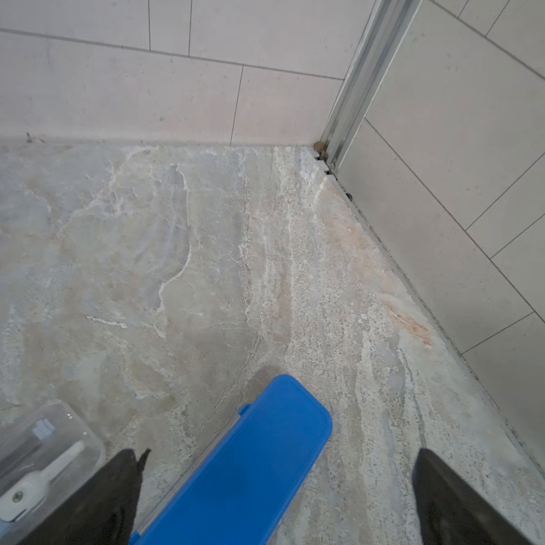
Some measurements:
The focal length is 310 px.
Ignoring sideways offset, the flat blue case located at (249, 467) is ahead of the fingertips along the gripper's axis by 50 mm.
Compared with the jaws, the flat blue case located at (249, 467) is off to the left.
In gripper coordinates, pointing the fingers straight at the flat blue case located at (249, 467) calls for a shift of 15 mm to the left and 78 mm down.
